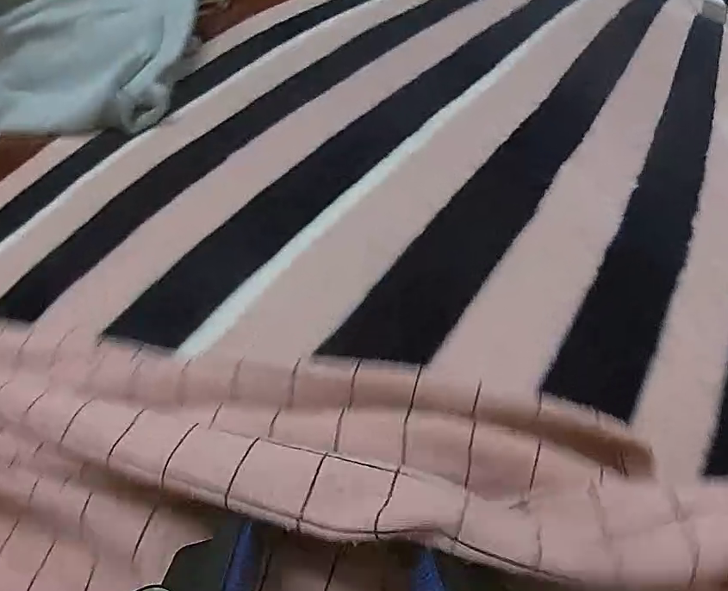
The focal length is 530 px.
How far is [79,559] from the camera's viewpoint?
0.375 feet

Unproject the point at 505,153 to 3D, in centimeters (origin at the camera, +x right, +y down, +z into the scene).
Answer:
(6.7, -6.8, 24.1)

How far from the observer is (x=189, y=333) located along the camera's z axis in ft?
0.58

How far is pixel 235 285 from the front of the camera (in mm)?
192

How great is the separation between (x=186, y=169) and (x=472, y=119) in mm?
146

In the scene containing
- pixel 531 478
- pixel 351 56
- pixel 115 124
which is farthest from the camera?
pixel 351 56

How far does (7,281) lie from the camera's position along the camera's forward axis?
204 mm

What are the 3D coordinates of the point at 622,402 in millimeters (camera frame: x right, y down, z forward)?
(83, 32, 153)

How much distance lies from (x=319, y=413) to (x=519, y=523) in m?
0.06

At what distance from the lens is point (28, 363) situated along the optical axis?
6.10 inches

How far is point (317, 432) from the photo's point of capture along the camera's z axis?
0.13 m

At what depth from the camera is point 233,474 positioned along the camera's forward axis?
11.1 cm

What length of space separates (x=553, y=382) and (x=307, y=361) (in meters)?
0.08

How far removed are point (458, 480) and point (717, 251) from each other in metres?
0.17

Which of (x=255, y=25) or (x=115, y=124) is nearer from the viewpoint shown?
(x=115, y=124)

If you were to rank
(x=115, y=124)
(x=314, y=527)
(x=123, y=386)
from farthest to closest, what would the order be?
(x=115, y=124)
(x=123, y=386)
(x=314, y=527)

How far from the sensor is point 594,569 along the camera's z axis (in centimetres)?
9.5

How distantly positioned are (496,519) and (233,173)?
196 millimetres

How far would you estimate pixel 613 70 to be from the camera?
308 millimetres

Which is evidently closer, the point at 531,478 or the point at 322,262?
the point at 531,478

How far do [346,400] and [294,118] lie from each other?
7.24 inches

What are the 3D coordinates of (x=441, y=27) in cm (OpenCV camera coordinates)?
(5.9, -19.8, 35.4)

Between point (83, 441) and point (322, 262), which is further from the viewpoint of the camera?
point (322, 262)
